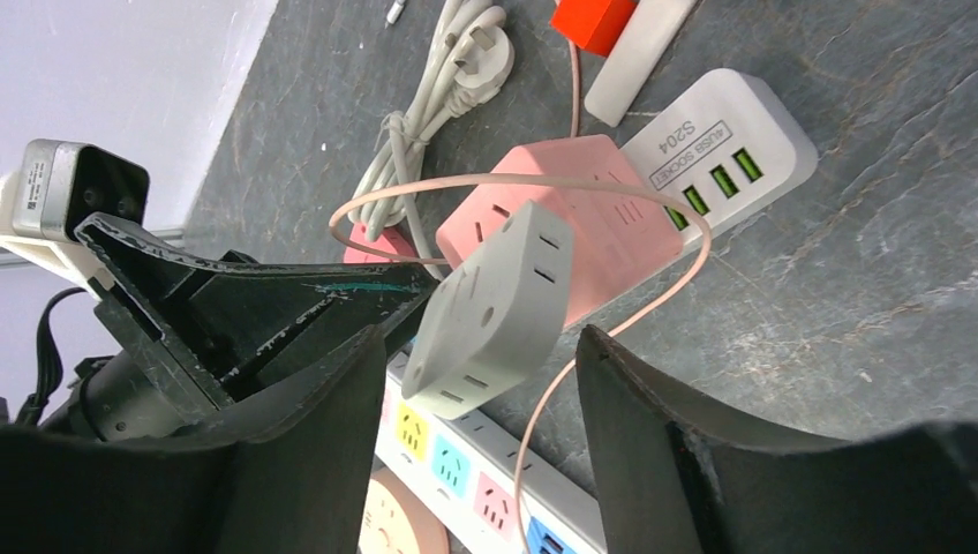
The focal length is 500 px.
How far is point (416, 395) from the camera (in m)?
0.14
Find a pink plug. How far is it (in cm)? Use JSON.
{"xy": [626, 236], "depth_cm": 16.7}
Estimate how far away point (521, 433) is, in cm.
31.6
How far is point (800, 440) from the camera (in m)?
0.07
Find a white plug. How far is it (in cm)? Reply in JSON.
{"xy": [490, 329], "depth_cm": 12.1}
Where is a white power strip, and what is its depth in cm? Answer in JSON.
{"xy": [724, 152], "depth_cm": 18.0}
